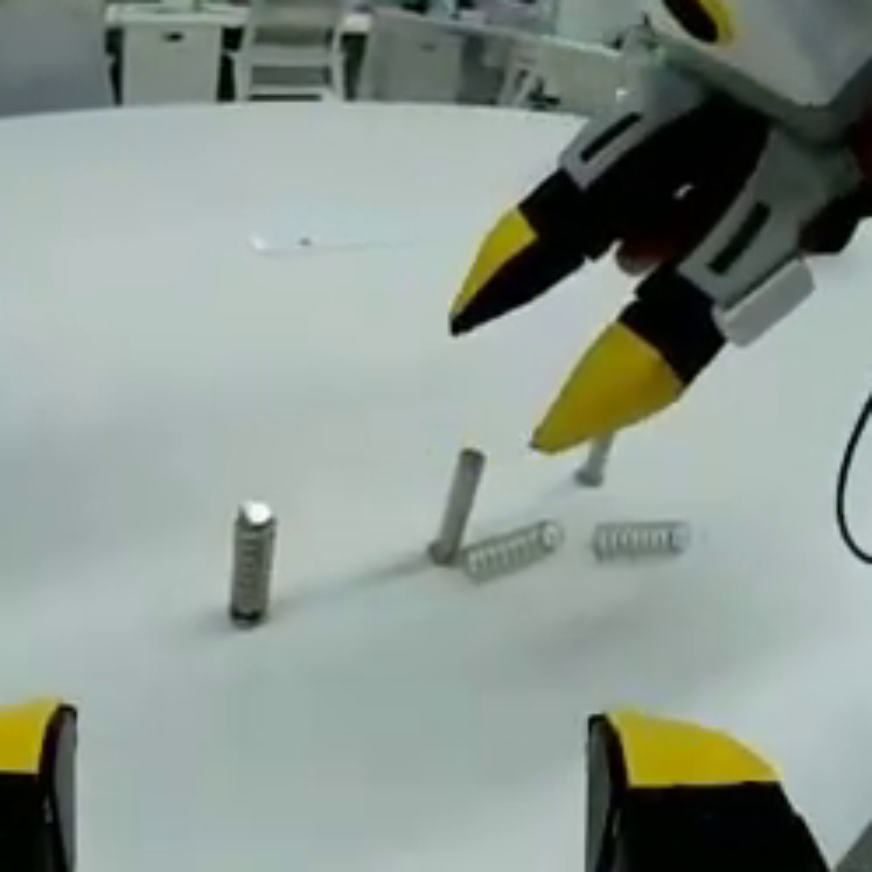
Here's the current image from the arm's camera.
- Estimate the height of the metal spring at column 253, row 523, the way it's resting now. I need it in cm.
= 5.8
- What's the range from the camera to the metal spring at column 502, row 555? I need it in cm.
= 33.8
